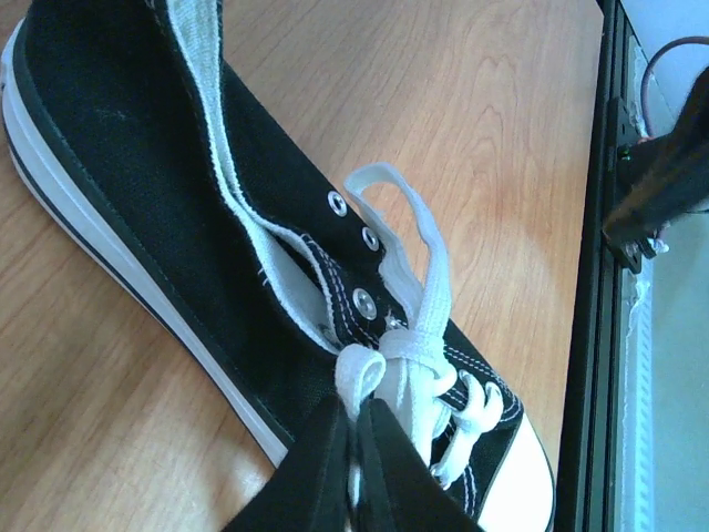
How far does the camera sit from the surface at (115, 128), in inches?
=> 4.0 in
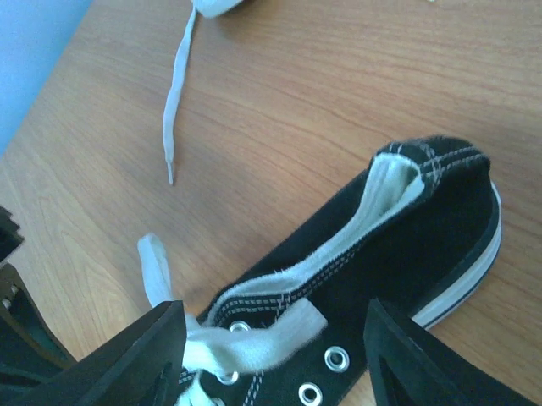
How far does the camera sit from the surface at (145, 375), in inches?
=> 2.7 in
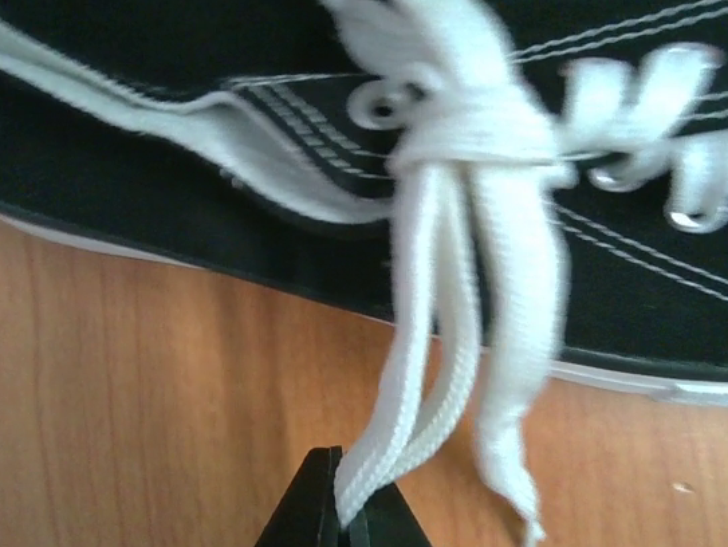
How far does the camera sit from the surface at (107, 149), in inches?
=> 3.8 in
